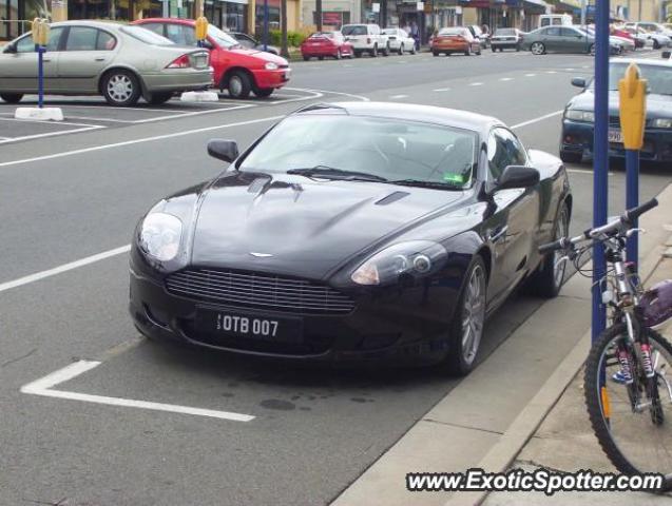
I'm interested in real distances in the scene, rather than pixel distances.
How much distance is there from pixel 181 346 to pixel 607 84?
8.18ft

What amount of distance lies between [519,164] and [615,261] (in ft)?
11.6

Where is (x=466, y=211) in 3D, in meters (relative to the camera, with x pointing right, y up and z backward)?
(0.73, 0.23, -7.29)

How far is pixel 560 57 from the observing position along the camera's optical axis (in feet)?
201

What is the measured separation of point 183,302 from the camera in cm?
655

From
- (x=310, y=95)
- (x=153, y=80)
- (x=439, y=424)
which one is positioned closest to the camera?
(x=439, y=424)

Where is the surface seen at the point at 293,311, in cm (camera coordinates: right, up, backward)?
(-21, -29, -635)

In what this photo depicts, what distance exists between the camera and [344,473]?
537 centimetres

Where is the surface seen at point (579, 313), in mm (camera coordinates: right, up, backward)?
(1648, -410, -8820)

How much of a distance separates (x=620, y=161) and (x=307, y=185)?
11.2 meters

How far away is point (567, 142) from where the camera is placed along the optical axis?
57.1ft

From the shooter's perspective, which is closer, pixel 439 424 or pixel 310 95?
pixel 439 424

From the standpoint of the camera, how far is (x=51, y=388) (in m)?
6.35

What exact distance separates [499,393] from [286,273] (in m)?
1.29

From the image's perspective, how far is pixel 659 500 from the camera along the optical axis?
4.95 m

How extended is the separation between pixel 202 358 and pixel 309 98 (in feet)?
69.5

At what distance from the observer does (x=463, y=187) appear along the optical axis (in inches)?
302

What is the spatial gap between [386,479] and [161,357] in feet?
6.73

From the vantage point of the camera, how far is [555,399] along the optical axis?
627cm

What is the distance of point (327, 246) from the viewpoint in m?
6.56

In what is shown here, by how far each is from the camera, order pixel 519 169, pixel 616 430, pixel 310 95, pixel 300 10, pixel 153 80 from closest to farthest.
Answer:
1. pixel 616 430
2. pixel 519 169
3. pixel 153 80
4. pixel 310 95
5. pixel 300 10

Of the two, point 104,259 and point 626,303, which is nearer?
point 626,303
